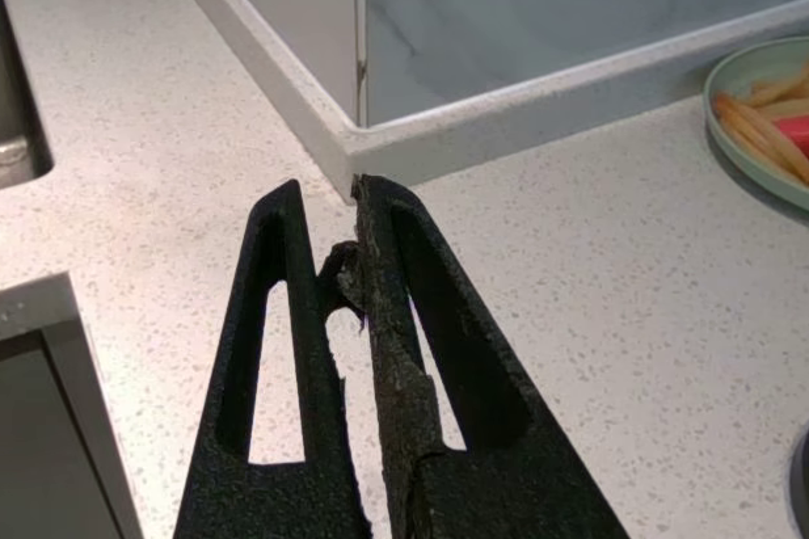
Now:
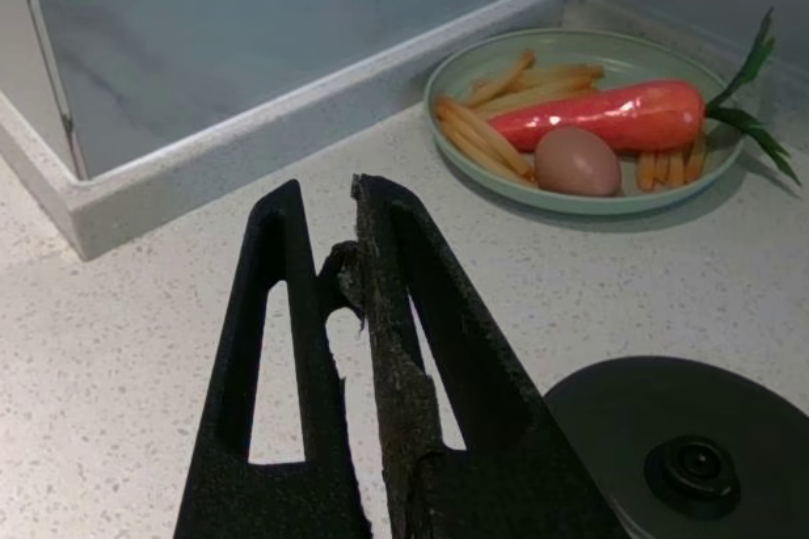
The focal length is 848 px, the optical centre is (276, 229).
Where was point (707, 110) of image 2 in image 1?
out of view
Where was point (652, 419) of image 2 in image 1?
out of view
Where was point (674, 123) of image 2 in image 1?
out of view
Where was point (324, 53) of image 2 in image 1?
[608, 33]
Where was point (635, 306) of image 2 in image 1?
out of view
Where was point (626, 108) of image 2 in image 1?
out of view
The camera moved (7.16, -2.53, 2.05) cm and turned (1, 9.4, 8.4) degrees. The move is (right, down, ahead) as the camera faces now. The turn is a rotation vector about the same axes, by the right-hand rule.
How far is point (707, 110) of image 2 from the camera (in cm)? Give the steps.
Same point in image 1: out of view, so can't triangulate
Depth: about 51.1 cm
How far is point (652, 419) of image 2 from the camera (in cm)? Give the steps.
Same point in image 1: out of view, so can't triangulate
Depth: about 38.1 cm
